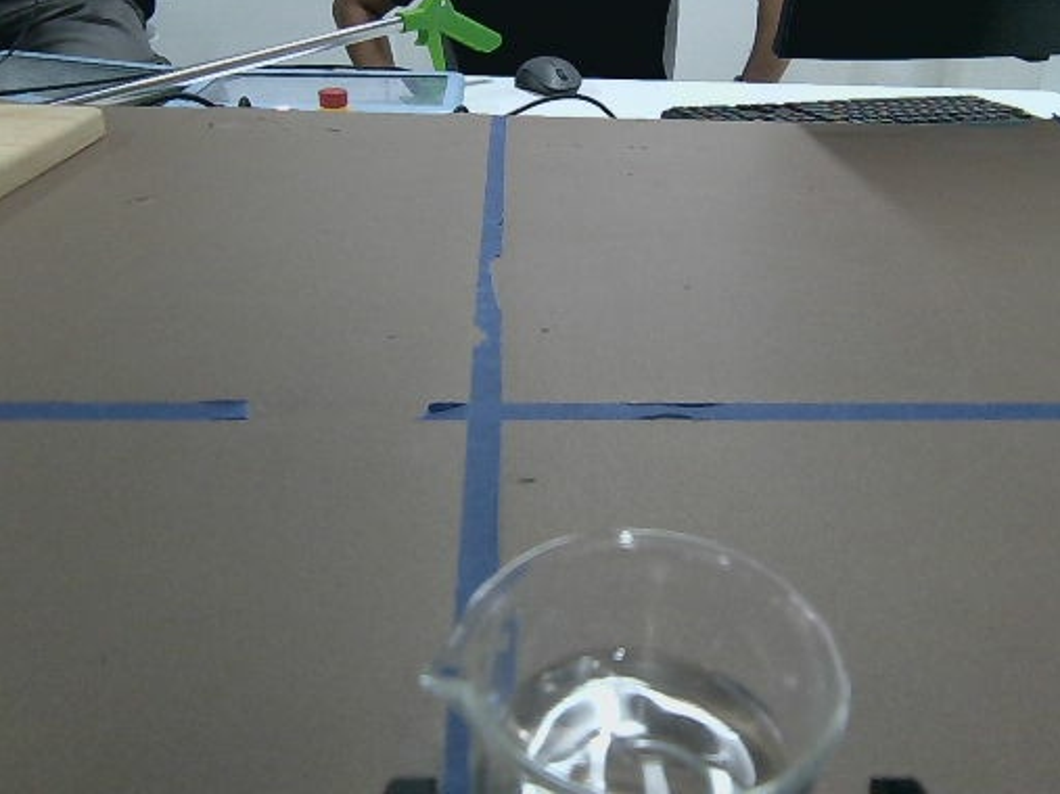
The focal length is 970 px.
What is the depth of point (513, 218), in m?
0.47
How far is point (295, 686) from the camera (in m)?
0.20
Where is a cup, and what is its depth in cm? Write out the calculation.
Position in the image: (624, 659)
Edge pixels: (433, 661), (839, 661)
Size in the image = 839 - 433 = 406 px
Actual size ≈ 8.4 cm
Depth = focal length · actual size / size in the image = 970 · 8.4 / 406 = 20.1 cm
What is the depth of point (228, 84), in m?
1.06
